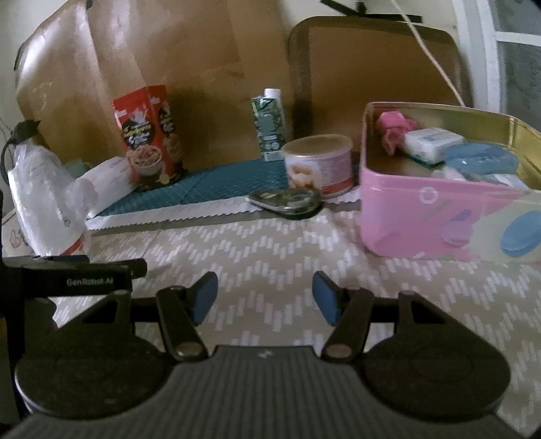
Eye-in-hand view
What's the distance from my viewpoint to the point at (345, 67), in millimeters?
around 378 mm
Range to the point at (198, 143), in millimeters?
around 499 mm
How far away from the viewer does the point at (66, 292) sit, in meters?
around 0.126 m
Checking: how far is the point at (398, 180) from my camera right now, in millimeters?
around 146 mm
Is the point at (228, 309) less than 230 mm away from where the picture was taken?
yep
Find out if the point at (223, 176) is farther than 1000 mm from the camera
nope
